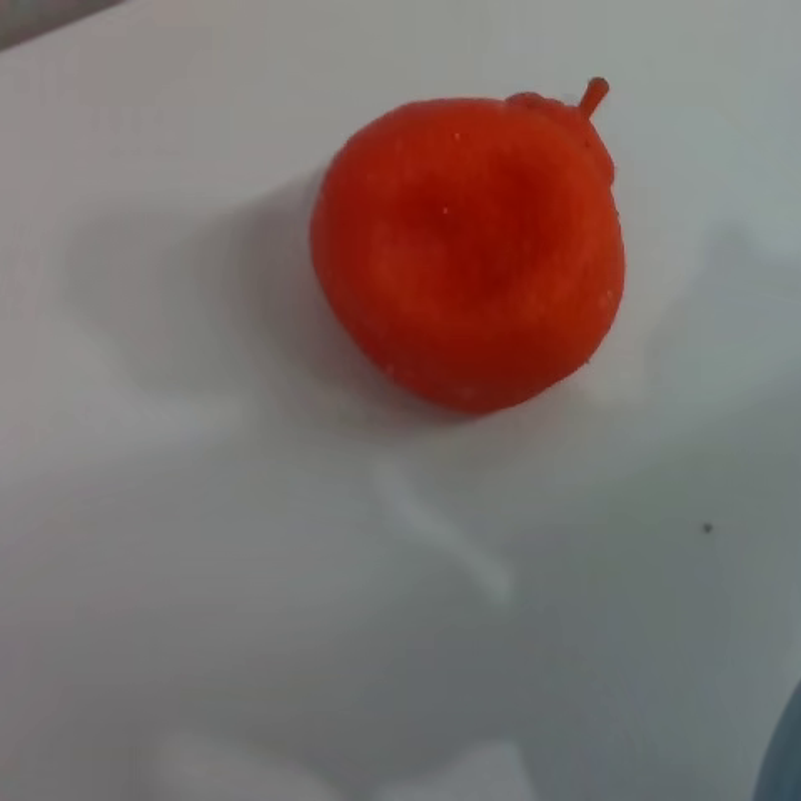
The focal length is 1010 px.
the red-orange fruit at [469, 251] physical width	8 centimetres.
